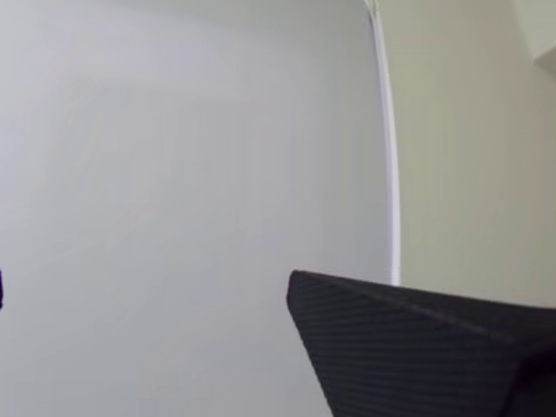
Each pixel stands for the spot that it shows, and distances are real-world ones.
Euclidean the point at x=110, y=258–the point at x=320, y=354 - 0.406 meters
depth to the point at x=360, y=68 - 0.661 meters
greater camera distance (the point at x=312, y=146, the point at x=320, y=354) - the point at x=312, y=146
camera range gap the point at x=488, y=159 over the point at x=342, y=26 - 0.100 meters
